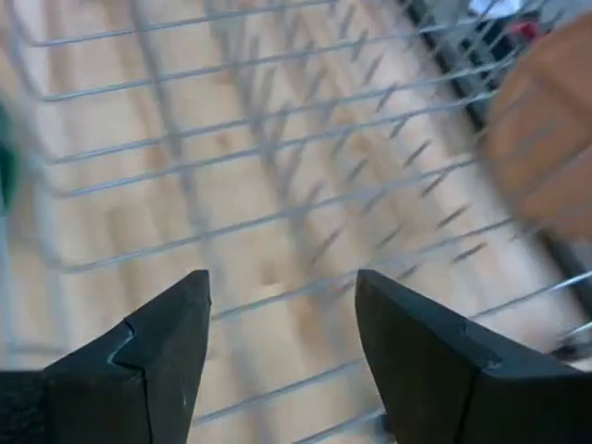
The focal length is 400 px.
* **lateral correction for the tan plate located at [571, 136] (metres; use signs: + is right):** 0.232
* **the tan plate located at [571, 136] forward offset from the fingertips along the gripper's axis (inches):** 8.5
